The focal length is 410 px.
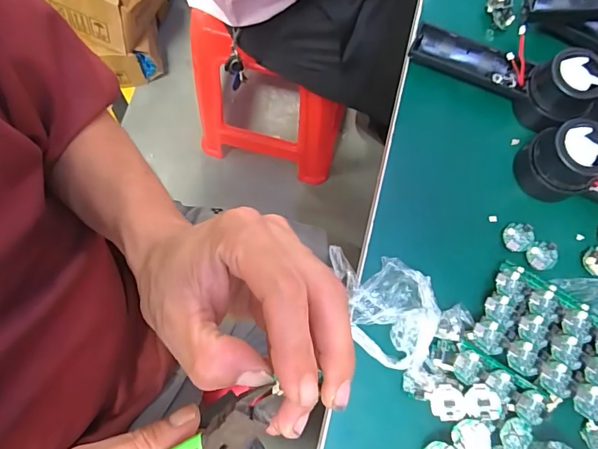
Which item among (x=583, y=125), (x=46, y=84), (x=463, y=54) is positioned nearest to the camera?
(x=46, y=84)

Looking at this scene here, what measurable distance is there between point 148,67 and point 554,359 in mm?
1104

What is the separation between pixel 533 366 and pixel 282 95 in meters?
0.997

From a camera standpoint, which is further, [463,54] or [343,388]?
[463,54]

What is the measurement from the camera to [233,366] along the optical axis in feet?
0.576

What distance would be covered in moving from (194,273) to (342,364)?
0.080 meters

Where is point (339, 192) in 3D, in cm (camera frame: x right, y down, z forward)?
(11.2, -8.8, 114.5)

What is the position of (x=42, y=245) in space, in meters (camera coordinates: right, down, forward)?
(-0.173, 0.014, 0.270)

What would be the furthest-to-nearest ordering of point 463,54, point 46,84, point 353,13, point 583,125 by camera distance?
1. point 353,13
2. point 463,54
3. point 583,125
4. point 46,84

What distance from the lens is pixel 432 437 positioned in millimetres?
299

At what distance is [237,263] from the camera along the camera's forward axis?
0.596 feet

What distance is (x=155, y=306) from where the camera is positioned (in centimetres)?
19.9

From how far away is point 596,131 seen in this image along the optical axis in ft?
1.103

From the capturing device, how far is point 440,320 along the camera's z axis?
1.047ft

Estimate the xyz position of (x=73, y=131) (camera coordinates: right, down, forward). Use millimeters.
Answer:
(-170, -70, 306)

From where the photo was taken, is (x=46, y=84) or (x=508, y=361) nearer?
(x=46, y=84)

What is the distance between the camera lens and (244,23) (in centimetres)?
59.5

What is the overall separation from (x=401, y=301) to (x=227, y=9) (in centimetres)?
47.0

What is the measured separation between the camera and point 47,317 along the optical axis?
0.275m

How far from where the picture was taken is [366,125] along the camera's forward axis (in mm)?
1164

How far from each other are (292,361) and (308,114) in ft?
2.714

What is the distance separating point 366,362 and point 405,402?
41 mm
